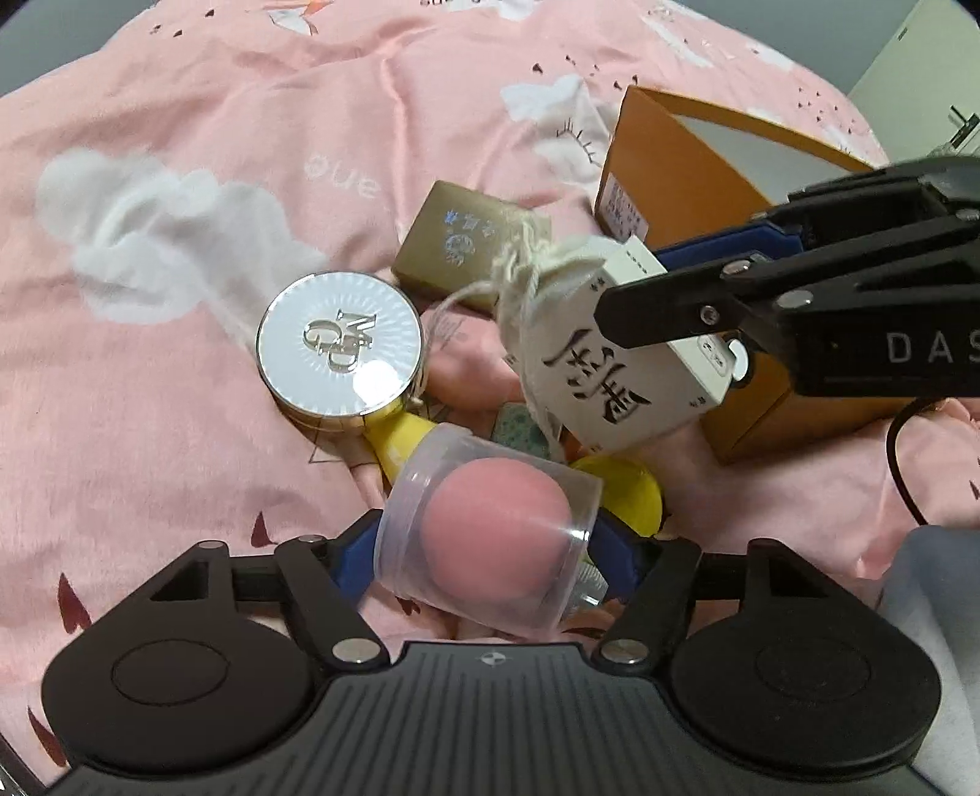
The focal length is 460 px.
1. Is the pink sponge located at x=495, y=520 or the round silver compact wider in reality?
round silver compact
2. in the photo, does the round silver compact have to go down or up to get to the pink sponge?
down
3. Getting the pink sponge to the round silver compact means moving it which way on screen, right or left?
left
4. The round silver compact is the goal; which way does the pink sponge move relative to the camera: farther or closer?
farther
